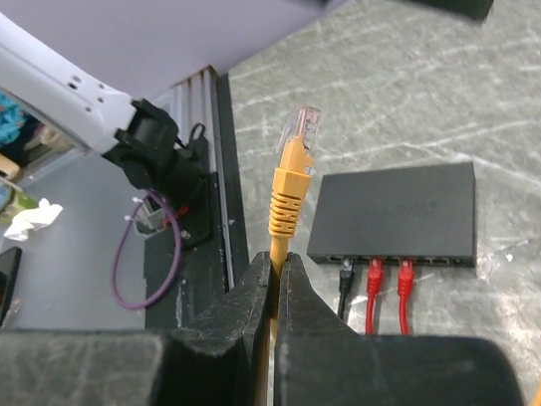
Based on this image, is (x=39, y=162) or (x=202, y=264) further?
(x=39, y=162)

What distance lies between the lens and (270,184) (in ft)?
1.707

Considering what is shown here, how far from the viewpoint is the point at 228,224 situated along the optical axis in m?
0.522

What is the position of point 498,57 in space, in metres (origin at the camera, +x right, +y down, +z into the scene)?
(0.267, -0.171, 0.445)

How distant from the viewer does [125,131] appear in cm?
46.1

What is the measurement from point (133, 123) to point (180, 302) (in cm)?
22.2

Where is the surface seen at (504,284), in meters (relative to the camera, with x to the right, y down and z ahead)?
(0.199, 0.069, 0.319)

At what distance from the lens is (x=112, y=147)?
462 millimetres

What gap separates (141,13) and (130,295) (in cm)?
46.6

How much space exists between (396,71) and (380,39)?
8.1 centimetres

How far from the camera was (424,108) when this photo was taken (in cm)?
45.9

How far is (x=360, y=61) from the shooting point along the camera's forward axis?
1.843 feet

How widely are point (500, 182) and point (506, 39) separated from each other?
0.670ft

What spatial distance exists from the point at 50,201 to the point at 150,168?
1.353ft

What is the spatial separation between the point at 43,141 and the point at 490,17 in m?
0.854

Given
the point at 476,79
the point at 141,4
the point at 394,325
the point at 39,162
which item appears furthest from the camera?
the point at 39,162

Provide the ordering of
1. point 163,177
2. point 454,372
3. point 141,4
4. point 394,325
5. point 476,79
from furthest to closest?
point 141,4, point 163,177, point 476,79, point 394,325, point 454,372

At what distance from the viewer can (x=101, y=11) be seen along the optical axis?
0.666 m

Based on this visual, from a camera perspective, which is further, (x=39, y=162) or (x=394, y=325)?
(x=39, y=162)

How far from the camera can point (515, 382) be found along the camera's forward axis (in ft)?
0.100

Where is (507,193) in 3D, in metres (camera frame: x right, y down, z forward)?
(0.225, -0.009, 0.358)

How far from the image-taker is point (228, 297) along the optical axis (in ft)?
0.317

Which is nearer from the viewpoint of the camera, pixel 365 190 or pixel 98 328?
pixel 365 190
